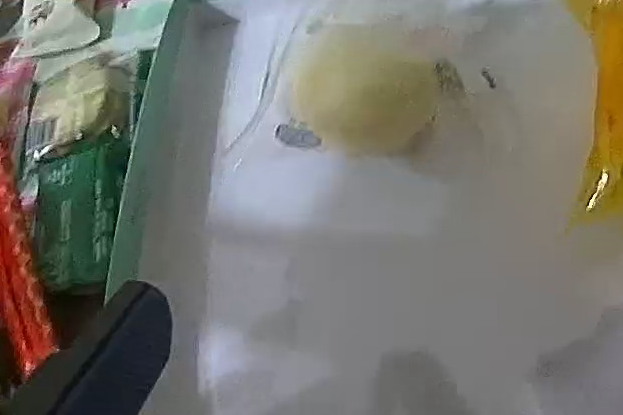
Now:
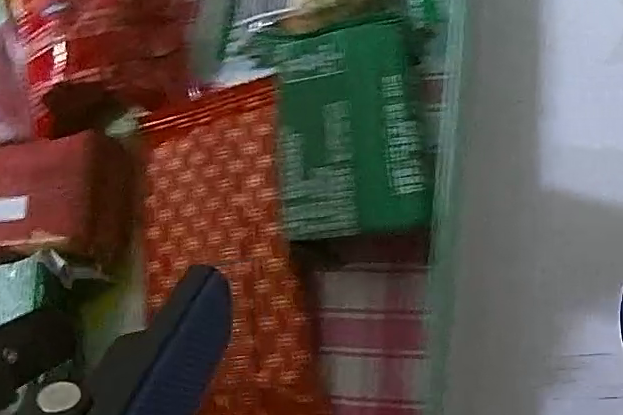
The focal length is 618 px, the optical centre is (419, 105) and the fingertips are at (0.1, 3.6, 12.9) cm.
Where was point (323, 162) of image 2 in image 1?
[55, 242]
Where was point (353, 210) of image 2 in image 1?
[68, 272]
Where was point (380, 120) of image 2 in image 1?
[91, 211]
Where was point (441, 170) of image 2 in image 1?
[114, 243]
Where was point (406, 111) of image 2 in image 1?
[102, 204]
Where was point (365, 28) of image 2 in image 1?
[91, 150]
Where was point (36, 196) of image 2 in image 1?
out of view
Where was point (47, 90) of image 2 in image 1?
out of view
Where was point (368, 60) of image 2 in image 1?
[86, 172]
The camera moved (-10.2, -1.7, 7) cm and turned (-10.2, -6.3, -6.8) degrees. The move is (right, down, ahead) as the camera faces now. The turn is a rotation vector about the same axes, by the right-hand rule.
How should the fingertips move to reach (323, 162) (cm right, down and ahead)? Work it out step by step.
Match in image 1: (55, 242)
Lens distortion: too large to triangulate
Depth by eye ≈ 17.3 cm
Right of the camera = (x - centre x) × depth / focal length = (323 - 419) × 17.3 / 618 = -2.7 cm
Down from the camera = (y - centre y) × depth / focal length = (162 - 105) × 17.3 / 618 = 1.6 cm
Offset = (right, down, depth) - fingertips = (-2.7, 1.6, 17.3) - (0.1, 3.6, 12.9) = (-2.8, -2.0, 4.4) cm
Between the fingers? no
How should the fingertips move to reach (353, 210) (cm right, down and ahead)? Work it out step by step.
Match in image 1: (68, 272)
Lens distortion: too large to triangulate
Depth by eye ≈ 16.4 cm
Right of the camera = (x - centre x) × depth / focal length = (353 - 419) × 16.4 / 618 = -1.8 cm
Down from the camera = (y - centre y) × depth / focal length = (210 - 105) × 16.4 / 618 = 2.8 cm
Offset = (right, down, depth) - fingertips = (-1.8, 2.8, 16.4) - (0.1, 3.6, 12.9) = (-1.9, -0.8, 3.5) cm
Between the fingers? no
